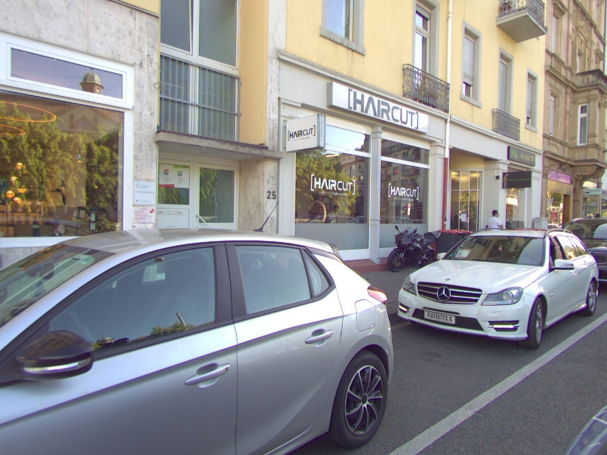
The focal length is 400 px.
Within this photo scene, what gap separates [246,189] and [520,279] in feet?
16.8

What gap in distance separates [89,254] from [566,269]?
6198 mm

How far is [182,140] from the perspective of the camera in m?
6.17

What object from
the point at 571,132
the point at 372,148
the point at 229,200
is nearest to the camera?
the point at 229,200

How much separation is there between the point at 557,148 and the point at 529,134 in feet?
12.9

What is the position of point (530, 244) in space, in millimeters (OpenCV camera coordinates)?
(3638, 266, 6559)

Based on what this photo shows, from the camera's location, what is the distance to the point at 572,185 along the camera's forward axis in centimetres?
2152

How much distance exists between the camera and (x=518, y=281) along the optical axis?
16.2 ft

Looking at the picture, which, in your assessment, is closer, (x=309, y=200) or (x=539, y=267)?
(x=539, y=267)

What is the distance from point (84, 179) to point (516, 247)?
28.7 ft

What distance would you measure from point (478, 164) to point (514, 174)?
1.34 m

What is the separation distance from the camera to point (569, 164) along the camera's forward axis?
20.9 metres

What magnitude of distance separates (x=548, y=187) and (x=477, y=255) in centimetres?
1569

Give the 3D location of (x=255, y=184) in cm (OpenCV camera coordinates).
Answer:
(-97, -84, 789)

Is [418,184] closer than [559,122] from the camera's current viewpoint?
Yes

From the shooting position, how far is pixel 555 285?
213 inches

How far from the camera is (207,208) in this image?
928cm

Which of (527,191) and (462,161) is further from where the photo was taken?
(527,191)

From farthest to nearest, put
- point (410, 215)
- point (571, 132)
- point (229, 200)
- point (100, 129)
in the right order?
point (571, 132)
point (410, 215)
point (229, 200)
point (100, 129)

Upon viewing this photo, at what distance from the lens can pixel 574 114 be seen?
854 inches

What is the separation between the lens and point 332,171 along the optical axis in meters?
16.2

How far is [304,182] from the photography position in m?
15.4

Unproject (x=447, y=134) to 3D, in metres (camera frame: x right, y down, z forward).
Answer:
(4.43, -2.78, 12.40)
